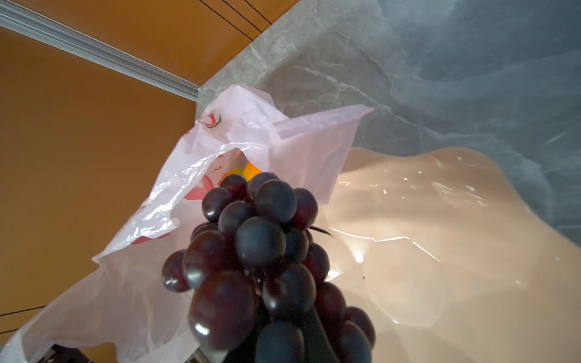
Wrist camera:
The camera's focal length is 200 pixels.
the spot at pixel column 92, row 306 z distance from camera (cm): 24.1
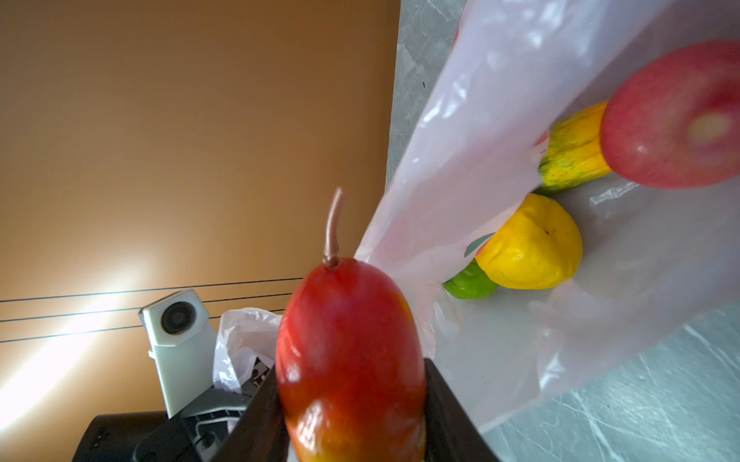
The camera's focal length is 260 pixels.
the spot at pixel column 557, row 353 z distance from camera (cm): 23.0
